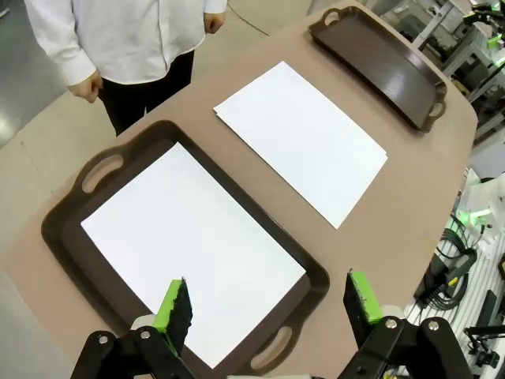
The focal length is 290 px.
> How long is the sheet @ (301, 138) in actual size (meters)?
Looks like 0.310 meters.
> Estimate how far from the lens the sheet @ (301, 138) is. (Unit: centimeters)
The camera is 52.8 centimeters from the sheet @ (301, 138).
